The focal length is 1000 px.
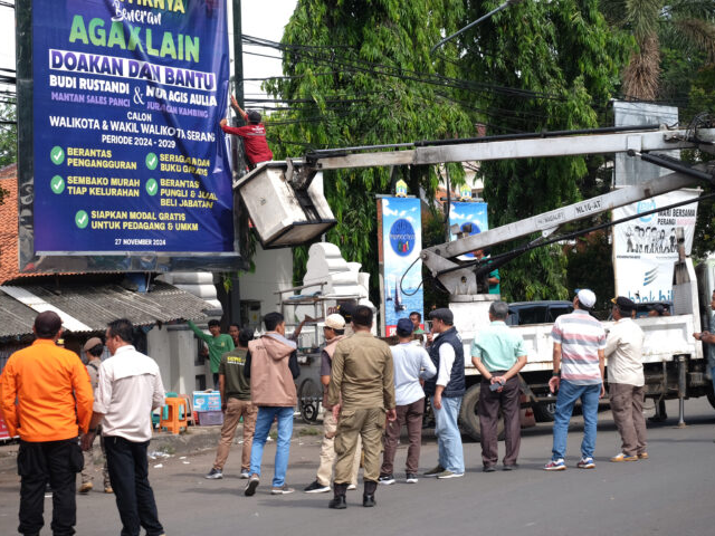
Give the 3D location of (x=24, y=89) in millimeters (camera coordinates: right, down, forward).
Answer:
(-4898, -2618, 14813)

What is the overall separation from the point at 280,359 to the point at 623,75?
2277cm

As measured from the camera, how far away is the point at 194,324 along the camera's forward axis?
17264 millimetres

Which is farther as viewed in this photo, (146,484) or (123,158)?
(123,158)

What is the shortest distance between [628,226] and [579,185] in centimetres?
1765

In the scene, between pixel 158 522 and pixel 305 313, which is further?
pixel 305 313

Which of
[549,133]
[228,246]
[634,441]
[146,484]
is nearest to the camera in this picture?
[146,484]

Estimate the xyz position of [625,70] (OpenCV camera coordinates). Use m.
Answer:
(7.97, -5.88, 29.77)

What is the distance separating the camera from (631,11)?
29.2 meters

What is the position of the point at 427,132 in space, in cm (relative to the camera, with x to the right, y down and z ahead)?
(168, -327, 2415)

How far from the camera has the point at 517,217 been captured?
26889 mm

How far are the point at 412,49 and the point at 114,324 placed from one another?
60.2ft

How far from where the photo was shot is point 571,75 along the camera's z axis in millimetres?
26851

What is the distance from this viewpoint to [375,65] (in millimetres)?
23574

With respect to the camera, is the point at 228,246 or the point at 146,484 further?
the point at 228,246

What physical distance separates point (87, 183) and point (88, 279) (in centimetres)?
174

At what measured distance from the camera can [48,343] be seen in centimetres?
745

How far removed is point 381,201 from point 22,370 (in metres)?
14.6

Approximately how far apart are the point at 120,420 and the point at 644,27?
25068 millimetres

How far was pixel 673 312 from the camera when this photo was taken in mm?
15488

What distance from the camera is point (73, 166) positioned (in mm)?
15312

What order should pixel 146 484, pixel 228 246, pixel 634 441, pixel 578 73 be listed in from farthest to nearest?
pixel 578 73 → pixel 228 246 → pixel 634 441 → pixel 146 484

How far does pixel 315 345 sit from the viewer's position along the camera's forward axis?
62.0 feet
